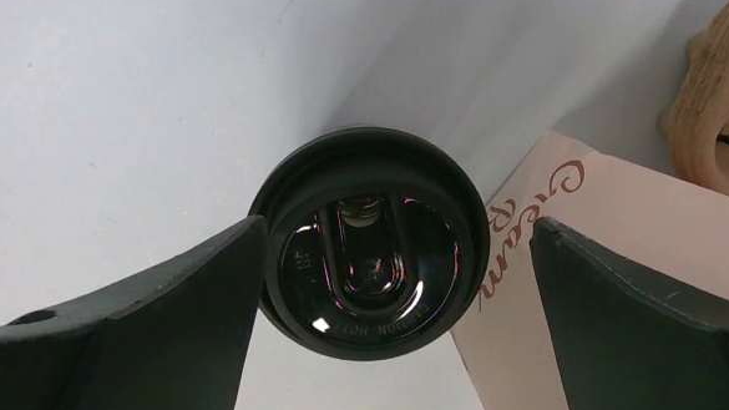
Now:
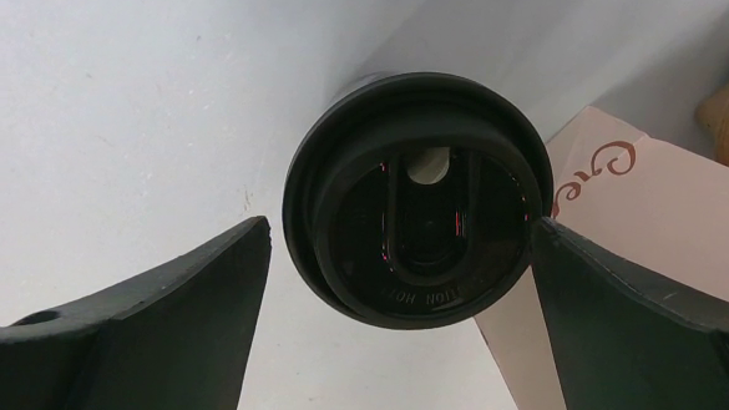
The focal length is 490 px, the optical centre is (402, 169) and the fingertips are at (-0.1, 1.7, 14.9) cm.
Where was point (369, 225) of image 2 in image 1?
[313, 267]
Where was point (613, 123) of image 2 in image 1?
[568, 144]
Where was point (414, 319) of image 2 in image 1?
[368, 349]
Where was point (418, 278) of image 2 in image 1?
[365, 311]
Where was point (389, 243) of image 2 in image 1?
[335, 284]
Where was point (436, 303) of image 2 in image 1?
[389, 333]
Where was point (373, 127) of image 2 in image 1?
[305, 185]
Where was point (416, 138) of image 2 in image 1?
[344, 188]
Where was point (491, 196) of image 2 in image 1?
[422, 231]
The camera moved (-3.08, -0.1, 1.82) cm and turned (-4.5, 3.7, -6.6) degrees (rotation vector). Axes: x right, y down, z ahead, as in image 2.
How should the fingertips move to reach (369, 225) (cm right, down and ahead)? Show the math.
In image 1: (313, 267)
Lens distortion: small
Without the rotation = (313, 267) rotated by (4.5, -3.7, 6.6) degrees = (273, 216)
Disparity in x = 273 - 369 = -96 px
Pixels from centre = 273 - 402 = -129 px
Depth = (focal length * move right - pixels from centre * move ahead) / disparity = (490 * (-3.08) - (-129) * 1.82) / (-96) = (-1509.2 - (-234.78)) / (-96) = -1274.42 / (-96) = 13.3 cm
Right of the camera = (x - centre x) * depth / focal length = (369 - 402) * 13.3 / 490 = -0.9 cm
Down from the camera = (y - centre y) * depth / focal length = (225 - 169) * 13.3 / 490 = 1.5 cm
Offset = (right, down, depth) - fingertips = (-0.9, 1.5, 13.3) - (-0.1, 1.7, 14.9) = (-0.8, -0.2, -1.6) cm
Is that point where the fingertips would close? maybe
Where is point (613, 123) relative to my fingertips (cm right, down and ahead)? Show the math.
In image 1: (568, 144)
Lens distortion: small
Without the rotation = (568, 144) rotated by (4.5, -3.7, 6.6) degrees = (538, 123)
Disparity in x = 538 - 613 = -75 px
Pixels from centre = 538 - 402 = 136 px
Depth = (focal length * move right - pixels from centre * move ahead) / disparity = (490 * (-3.08) - 136 * 1.82) / (-75) = (-1509.2 - 247.52) / (-75) = -1756.72 / (-75) = 23.4 cm
Right of the camera = (x - centre x) * depth / focal length = (613 - 402) * 23.4 / 490 = 10.1 cm
Down from the camera = (y - centre y) * depth / focal length = (123 - 169) * 23.4 / 490 = -2.2 cm
Offset = (right, down, depth) - fingertips = (10.1, -2.2, 23.4) - (-0.1, 1.7, 14.9) = (10.2, -3.9, 8.5) cm
Is that point where the fingertips would close? no
